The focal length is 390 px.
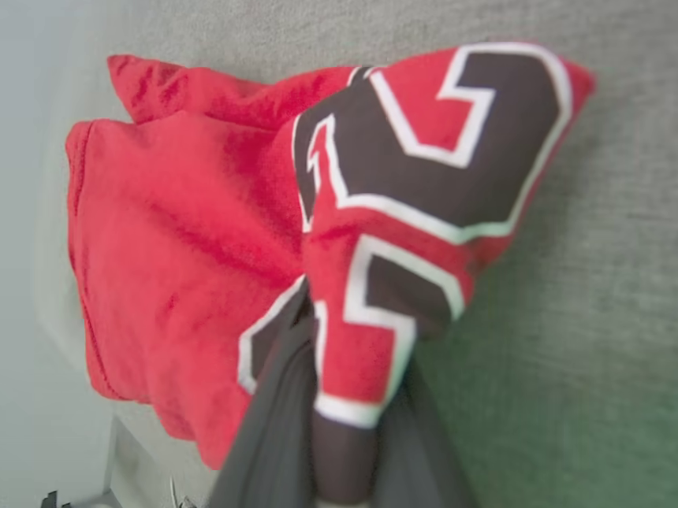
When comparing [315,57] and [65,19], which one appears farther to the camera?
[65,19]

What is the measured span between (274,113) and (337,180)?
0.253 feet

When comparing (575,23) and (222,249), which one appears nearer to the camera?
(575,23)

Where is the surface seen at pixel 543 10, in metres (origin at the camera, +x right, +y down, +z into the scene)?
(0.052, -0.062, 0.095)

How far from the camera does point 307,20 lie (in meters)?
0.150

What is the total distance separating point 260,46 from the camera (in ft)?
0.552

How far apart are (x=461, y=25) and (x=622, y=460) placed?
11.7 cm

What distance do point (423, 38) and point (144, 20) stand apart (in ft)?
0.804

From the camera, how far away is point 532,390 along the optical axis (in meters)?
0.094

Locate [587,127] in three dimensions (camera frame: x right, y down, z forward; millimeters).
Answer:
(58, -30, 88)

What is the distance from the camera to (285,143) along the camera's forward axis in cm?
13.1

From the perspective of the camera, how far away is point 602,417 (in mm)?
85

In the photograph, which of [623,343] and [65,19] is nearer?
[623,343]

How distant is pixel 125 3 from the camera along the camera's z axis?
0.303 m

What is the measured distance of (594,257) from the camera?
0.283 feet

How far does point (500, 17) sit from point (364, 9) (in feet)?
0.168

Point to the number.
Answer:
(383, 179)

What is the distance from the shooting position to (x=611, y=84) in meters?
0.085
